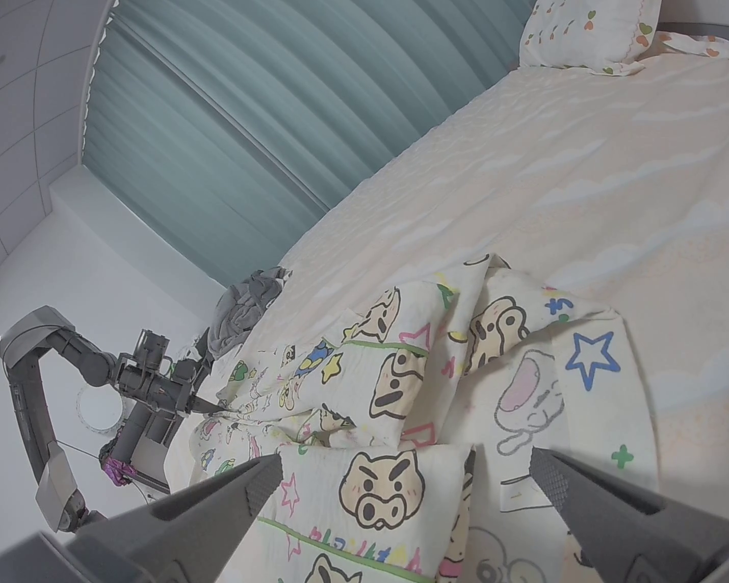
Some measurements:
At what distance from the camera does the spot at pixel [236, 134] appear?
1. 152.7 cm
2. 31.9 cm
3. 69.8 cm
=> 1
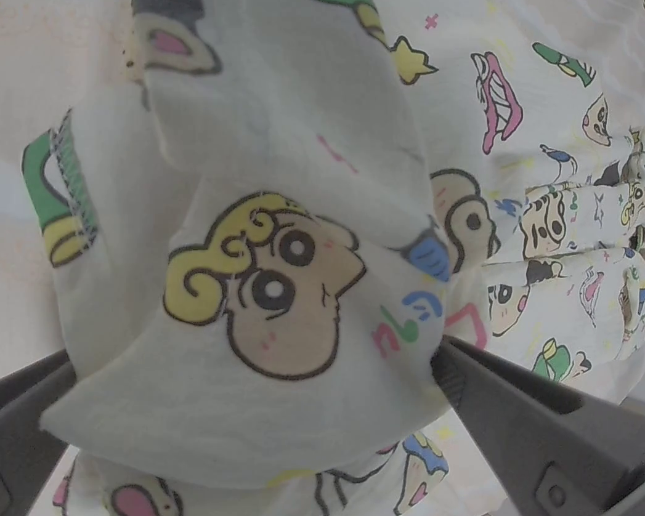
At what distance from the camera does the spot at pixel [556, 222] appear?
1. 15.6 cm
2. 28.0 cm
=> 1
